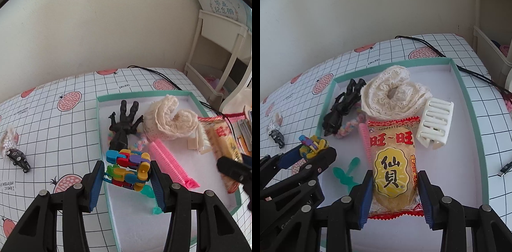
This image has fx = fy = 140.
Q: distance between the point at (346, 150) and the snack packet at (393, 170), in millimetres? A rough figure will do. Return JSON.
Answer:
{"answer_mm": 115}
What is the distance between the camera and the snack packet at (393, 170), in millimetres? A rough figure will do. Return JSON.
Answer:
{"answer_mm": 106}
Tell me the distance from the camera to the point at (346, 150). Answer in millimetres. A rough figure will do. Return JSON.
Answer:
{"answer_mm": 200}
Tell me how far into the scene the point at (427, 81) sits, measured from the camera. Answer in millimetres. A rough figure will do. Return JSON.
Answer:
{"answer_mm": 217}
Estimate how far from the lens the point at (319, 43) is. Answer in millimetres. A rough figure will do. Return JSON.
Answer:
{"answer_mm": 392}
